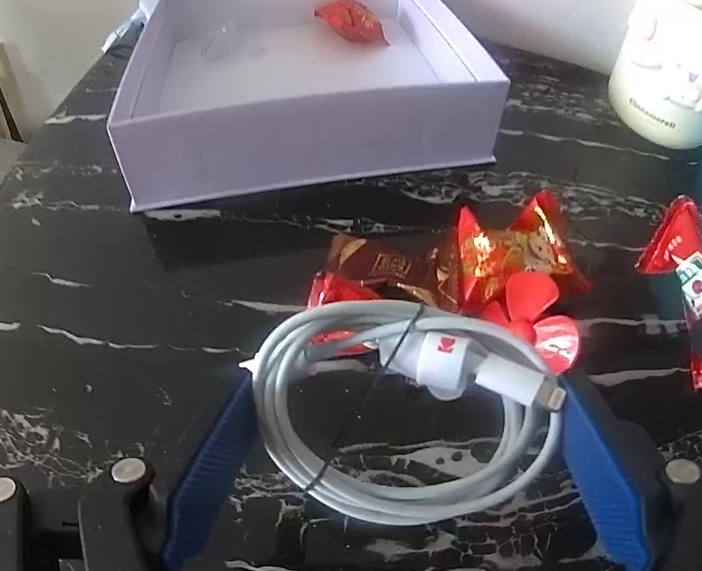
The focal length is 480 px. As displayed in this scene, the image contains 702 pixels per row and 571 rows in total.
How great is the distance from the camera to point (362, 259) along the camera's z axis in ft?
0.75

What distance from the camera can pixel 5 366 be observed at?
0.20 metres

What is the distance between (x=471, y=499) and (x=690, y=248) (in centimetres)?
12.5

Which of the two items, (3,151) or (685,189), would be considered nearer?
(685,189)

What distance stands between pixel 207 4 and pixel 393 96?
0.801 ft

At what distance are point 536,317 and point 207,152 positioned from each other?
0.18m

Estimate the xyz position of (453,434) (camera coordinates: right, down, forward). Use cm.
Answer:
(4.0, 6.1, 18.6)

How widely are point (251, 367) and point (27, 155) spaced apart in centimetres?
30.9

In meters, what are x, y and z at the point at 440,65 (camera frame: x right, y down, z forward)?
(0.065, -0.165, 0.332)

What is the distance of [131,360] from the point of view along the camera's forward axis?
20.5 cm

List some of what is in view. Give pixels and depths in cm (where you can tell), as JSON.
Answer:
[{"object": "red candy", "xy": [350, 21], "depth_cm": 34.8}, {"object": "white cartoon bottle", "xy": [684, 49], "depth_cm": 22.6}, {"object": "coiled white charging cable", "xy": [346, 489]}, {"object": "packet", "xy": [700, 289], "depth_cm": 14.4}, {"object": "open lavender box", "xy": [299, 135], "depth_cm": 24.4}, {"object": "black marble table", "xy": [55, 316], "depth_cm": 21.7}]

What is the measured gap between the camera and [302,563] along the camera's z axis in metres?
0.16

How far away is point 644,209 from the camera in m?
0.26

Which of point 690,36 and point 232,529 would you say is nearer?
point 232,529

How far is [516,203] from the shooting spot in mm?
265

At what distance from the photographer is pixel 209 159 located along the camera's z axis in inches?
9.59

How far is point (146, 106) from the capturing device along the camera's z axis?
287 millimetres

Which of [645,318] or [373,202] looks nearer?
[645,318]
